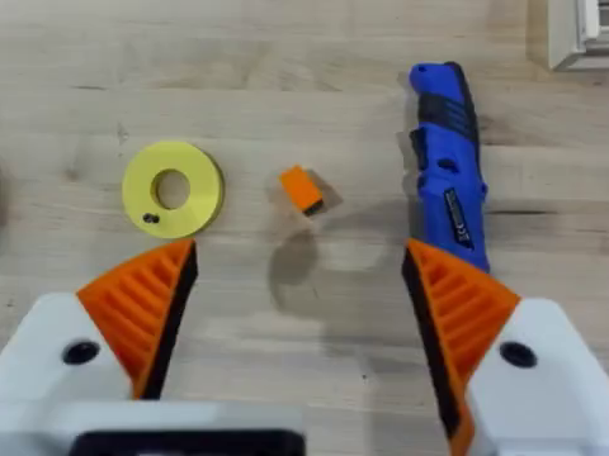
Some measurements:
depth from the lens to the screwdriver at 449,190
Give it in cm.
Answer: 37.8cm
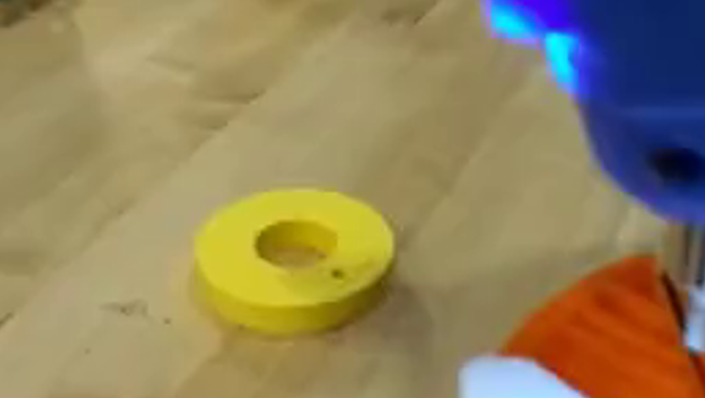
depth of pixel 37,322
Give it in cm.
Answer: 43.8cm
